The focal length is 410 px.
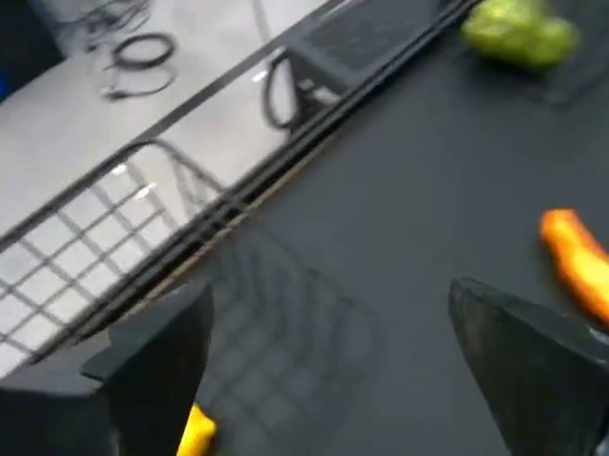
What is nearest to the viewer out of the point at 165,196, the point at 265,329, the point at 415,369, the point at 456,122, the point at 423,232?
the point at 415,369

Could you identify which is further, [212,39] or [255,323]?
[212,39]

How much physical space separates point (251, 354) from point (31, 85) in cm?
224.0

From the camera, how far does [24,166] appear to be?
65.67 inches

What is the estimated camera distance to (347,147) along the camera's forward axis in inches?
16.74

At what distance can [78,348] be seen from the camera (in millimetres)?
68

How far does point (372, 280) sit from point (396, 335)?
0.161 feet

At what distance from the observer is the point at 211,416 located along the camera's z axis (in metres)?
0.300

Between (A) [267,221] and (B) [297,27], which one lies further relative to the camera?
(B) [297,27]

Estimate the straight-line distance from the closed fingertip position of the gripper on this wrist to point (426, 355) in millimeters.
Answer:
230

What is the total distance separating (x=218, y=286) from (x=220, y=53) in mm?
1834

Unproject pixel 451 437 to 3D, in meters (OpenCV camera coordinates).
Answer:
(0.100, 0.143, 0.279)

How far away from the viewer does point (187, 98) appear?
1789 mm

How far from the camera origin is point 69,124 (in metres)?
1.781

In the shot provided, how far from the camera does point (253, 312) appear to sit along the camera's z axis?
340 mm

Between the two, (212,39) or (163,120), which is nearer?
(163,120)

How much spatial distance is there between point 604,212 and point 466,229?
0.119 metres

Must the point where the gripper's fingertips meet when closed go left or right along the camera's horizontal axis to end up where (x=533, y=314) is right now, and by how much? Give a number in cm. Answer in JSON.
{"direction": "right", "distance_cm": 3.7}

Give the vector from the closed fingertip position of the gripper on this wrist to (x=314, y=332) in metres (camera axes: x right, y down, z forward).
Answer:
(0.000, 0.063, 0.217)

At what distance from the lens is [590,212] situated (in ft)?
1.182

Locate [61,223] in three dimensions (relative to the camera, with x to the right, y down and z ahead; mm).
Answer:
(-888, -16, 1470)

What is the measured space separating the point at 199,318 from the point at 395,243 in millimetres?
287

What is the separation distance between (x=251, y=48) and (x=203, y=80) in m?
0.284

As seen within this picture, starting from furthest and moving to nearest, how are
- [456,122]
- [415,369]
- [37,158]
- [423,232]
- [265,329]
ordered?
[37,158] → [456,122] → [423,232] → [265,329] → [415,369]

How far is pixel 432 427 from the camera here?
0.283 meters

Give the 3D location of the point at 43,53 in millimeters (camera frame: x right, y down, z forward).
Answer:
(-1273, -851, 1962)

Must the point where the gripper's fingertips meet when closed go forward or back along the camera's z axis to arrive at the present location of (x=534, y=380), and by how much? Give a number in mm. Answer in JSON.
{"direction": "back", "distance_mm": 35}
